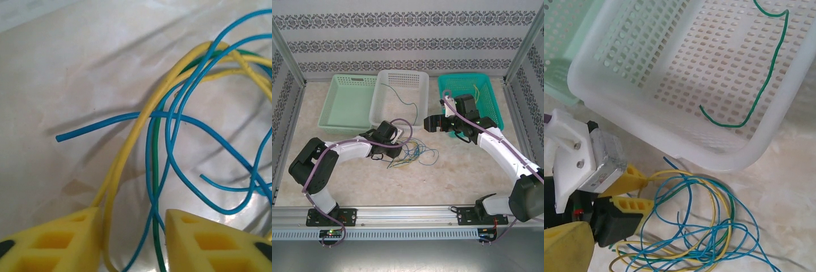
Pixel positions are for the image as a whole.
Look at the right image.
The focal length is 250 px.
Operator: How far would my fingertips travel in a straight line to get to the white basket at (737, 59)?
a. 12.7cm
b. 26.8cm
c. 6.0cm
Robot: b
